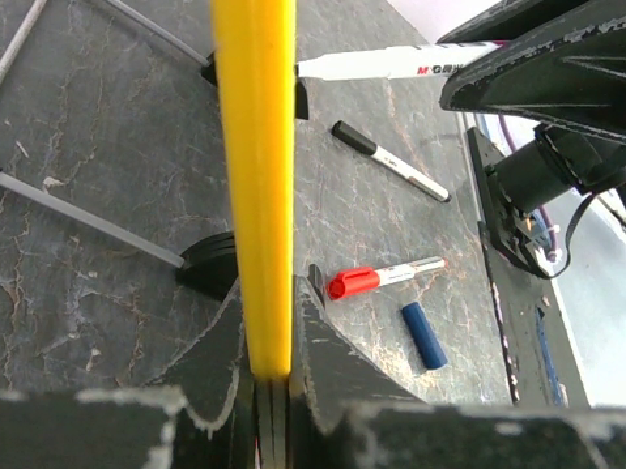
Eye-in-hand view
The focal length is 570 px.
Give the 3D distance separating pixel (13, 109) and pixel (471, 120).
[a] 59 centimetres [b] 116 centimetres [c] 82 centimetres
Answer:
[a] 59 centimetres
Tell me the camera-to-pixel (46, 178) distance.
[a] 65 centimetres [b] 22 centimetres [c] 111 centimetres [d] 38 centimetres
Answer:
[b] 22 centimetres
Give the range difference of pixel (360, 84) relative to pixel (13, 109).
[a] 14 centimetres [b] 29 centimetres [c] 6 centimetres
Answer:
[b] 29 centimetres
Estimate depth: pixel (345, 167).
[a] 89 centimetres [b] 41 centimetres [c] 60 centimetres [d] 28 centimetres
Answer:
[b] 41 centimetres
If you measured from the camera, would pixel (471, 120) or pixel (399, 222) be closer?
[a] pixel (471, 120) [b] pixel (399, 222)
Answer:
[b] pixel (399, 222)
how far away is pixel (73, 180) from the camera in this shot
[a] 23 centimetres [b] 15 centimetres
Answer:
[a] 23 centimetres
